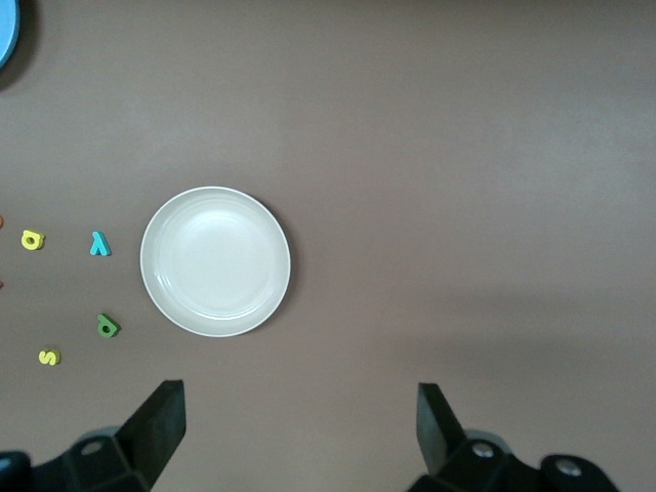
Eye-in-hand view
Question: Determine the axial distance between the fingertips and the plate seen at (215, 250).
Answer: Roughly 37.4 cm.

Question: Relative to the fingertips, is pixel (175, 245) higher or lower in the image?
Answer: Higher.

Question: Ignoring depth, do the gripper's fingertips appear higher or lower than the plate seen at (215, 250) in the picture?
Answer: Lower.

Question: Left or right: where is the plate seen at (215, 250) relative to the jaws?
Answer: Left.

